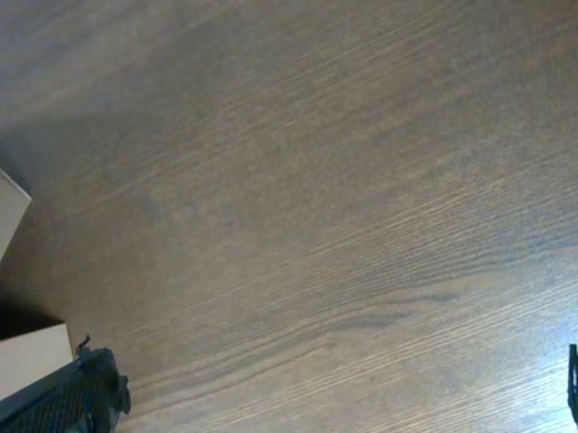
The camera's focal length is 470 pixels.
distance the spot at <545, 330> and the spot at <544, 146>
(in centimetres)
13.2 cm
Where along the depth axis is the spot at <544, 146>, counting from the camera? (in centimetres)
31.3 cm
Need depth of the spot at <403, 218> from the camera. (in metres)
0.340 m
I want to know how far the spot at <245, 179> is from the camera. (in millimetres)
372 mm
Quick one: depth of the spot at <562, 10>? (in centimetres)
31.0 cm
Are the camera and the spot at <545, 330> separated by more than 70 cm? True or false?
false
